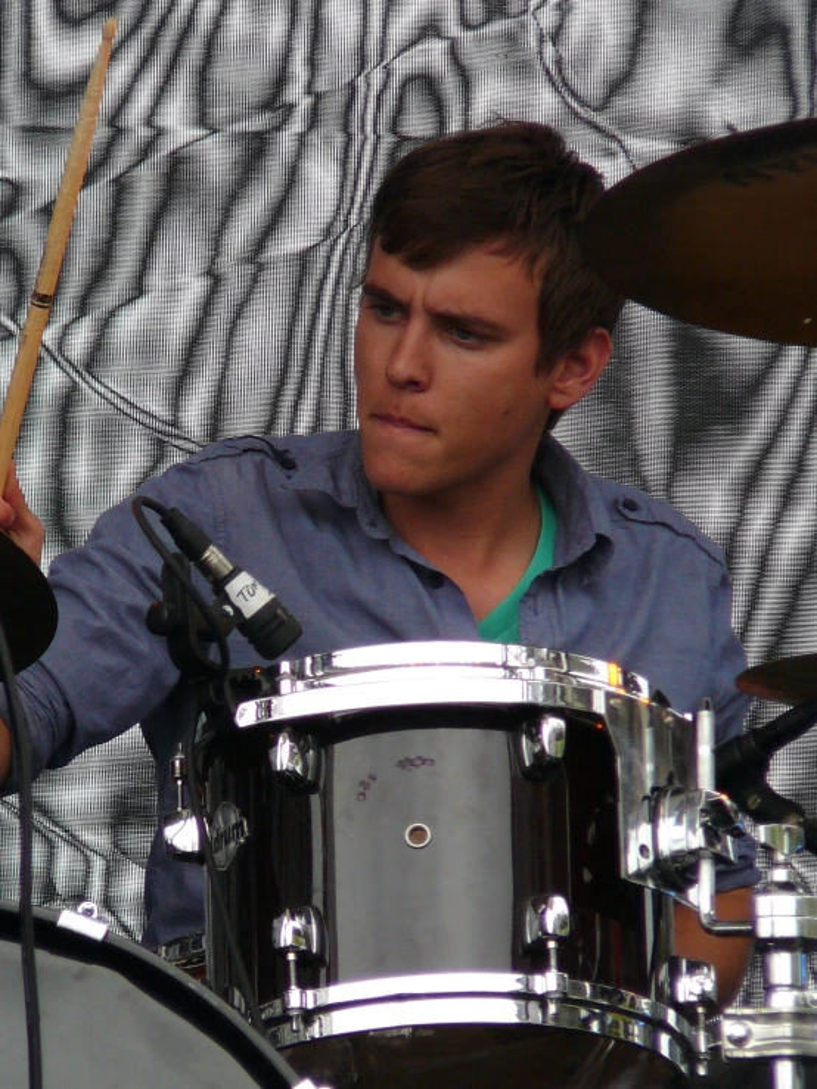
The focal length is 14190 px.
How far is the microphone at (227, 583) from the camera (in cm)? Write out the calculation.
Edge pixels: (165, 512), (288, 649)
True span across the line of sight ~ 11.7 cm
Apparent span = sqrt((288 - 165)**2 + (649 - 512)**2) = 184 px
Depth = focal length * true span / apparent span = 14190 * 11.7 / 184 = 902.3 cm
